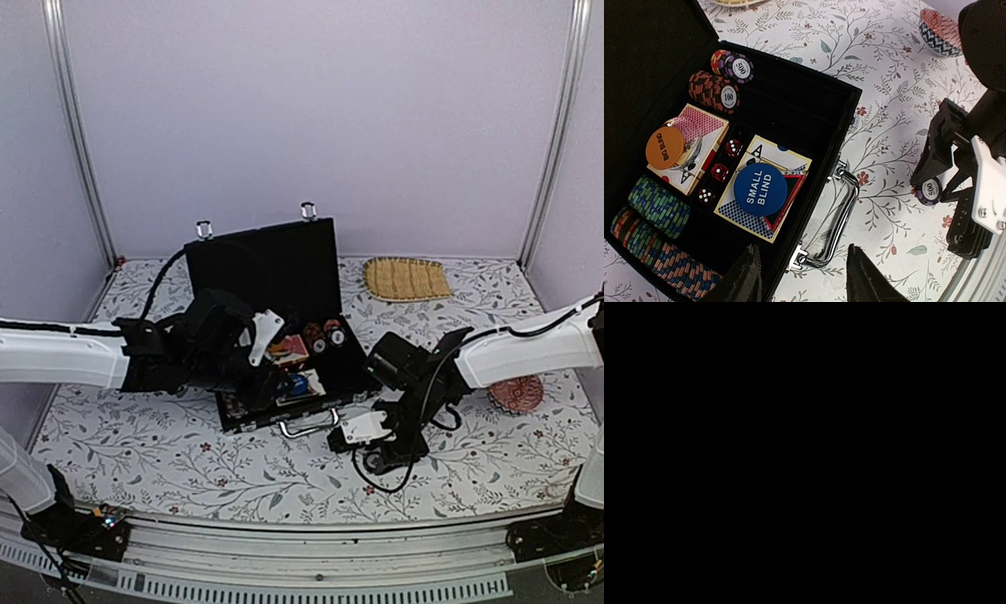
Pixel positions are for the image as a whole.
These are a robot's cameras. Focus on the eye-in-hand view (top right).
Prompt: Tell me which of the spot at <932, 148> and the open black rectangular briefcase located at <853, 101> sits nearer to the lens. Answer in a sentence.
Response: Looking at the spot at <932, 148> and the open black rectangular briefcase located at <853, 101>, the camera sits closer to the spot at <932, 148>.

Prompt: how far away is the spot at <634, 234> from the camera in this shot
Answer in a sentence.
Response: The range from the camera to the spot at <634, 234> is 6.1 inches.

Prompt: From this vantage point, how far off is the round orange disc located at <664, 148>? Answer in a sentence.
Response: The round orange disc located at <664, 148> is at a depth of 7.5 inches.

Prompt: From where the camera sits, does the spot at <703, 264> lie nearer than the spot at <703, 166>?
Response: yep

